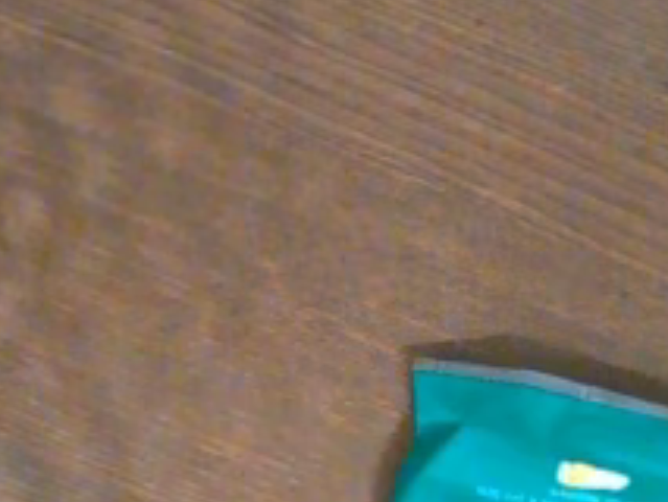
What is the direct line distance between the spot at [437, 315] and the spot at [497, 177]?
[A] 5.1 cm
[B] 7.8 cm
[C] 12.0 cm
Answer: [A] 5.1 cm
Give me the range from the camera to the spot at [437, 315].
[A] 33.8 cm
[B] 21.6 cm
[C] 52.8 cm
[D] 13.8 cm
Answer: [A] 33.8 cm
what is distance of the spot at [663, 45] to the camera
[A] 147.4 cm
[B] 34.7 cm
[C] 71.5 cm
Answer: [B] 34.7 cm
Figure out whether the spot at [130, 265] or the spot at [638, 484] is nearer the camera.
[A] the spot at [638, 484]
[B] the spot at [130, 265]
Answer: [A] the spot at [638, 484]
